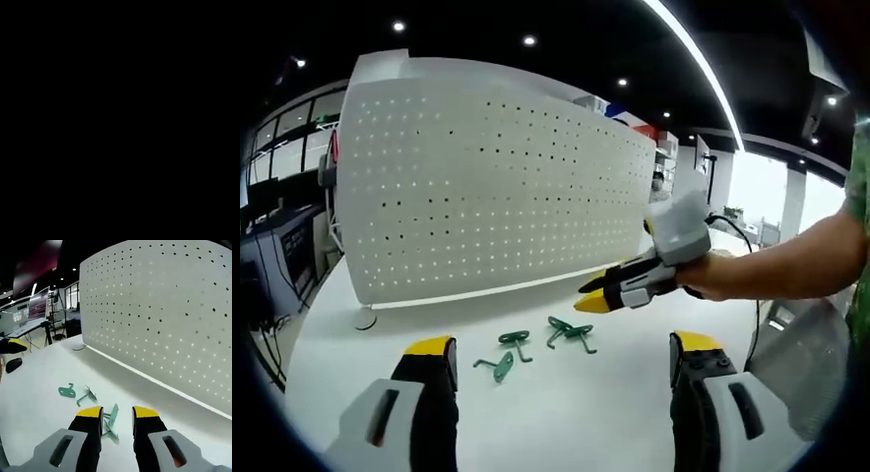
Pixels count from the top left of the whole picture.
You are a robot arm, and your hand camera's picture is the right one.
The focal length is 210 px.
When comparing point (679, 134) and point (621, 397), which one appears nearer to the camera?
point (621, 397)

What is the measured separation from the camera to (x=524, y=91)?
27.9 centimetres

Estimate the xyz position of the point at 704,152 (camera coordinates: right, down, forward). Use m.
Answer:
(1.543, -0.936, 1.673)

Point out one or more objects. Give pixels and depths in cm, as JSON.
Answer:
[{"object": "white desk", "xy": [564, 403], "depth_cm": 18.0}, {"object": "white perforated mounting plate", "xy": [486, 187], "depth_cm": 30.9}]

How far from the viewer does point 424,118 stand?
214 millimetres

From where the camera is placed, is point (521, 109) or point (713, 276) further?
point (521, 109)

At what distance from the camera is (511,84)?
2.24m

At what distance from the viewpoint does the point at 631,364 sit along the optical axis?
0.24 m

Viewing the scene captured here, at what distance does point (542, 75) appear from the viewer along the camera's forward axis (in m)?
2.43

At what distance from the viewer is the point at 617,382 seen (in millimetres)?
210

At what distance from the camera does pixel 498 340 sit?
0.26m

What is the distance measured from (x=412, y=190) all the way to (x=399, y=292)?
17.4 cm

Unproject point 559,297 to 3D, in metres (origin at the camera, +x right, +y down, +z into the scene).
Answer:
(-0.001, 0.110, 0.394)

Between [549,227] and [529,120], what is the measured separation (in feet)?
0.67

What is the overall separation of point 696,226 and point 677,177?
5779 millimetres

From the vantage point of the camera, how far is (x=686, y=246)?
19.1cm

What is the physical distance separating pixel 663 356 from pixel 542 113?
0.44 meters

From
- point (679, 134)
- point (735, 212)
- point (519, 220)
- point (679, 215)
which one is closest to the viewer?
point (679, 215)
